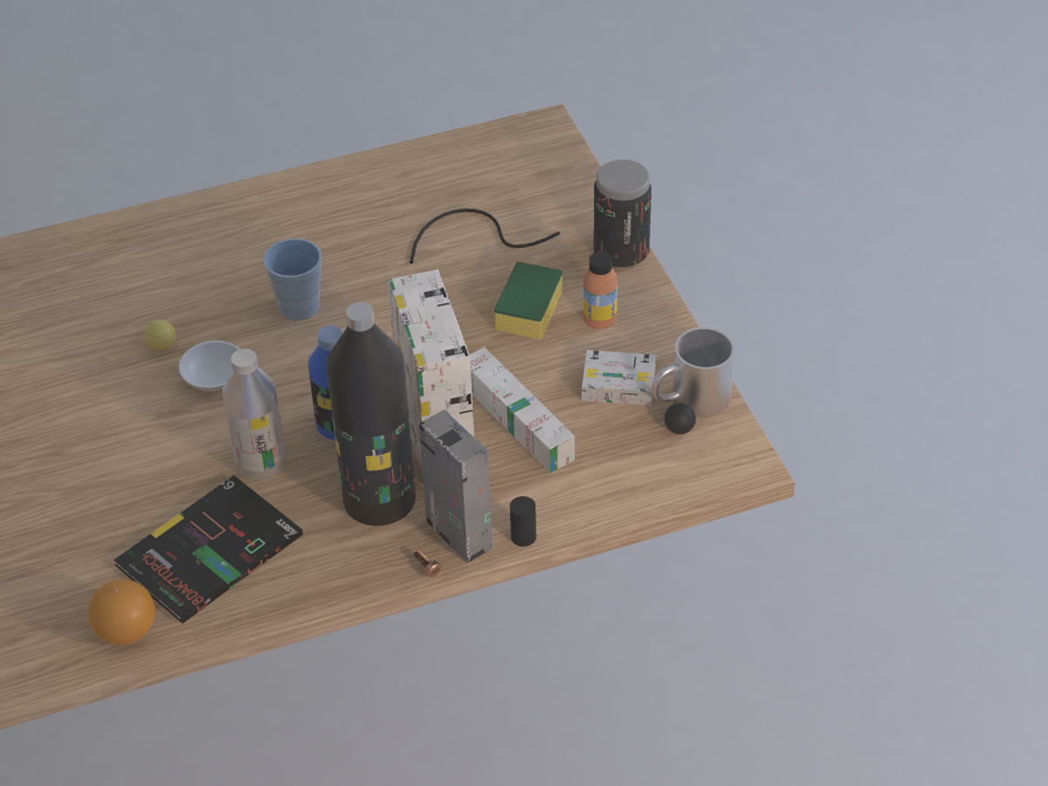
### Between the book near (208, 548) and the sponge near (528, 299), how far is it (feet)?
1.8 ft.

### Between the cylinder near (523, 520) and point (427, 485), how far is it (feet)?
0.4 ft.

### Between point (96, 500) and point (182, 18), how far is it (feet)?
7.1 ft.

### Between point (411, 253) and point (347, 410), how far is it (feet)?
1.7 ft.

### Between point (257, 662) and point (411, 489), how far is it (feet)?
2.9 ft.

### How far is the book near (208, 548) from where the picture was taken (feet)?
7.8 ft.

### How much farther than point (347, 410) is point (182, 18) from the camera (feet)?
6.9 ft.

